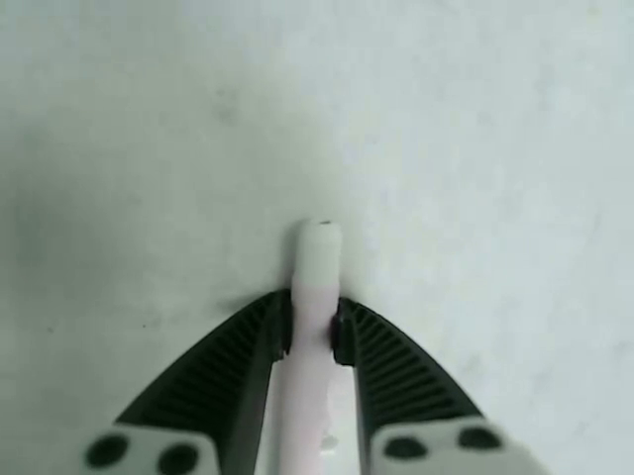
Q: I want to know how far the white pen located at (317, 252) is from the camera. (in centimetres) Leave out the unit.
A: 13.6
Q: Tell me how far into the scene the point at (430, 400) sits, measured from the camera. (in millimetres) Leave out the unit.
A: 90
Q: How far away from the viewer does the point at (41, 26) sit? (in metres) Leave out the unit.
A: 0.133
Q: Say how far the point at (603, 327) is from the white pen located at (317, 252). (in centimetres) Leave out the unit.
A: 11.7
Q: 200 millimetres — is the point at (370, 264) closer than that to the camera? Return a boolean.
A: True
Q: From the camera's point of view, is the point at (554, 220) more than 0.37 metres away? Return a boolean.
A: False
